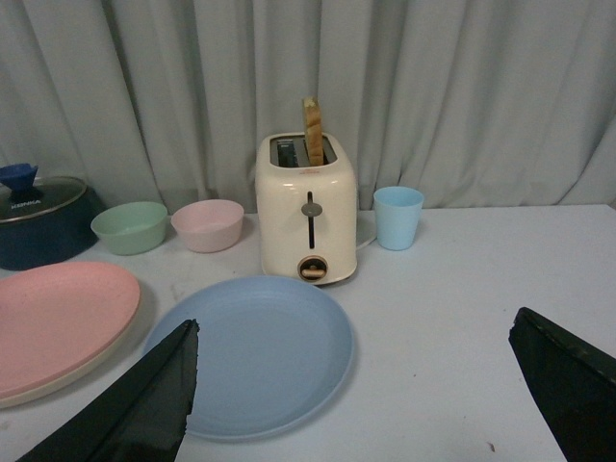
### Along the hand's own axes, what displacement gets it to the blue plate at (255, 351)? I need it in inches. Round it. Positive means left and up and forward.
(3, -10, 9)

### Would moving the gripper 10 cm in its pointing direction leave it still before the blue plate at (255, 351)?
Yes

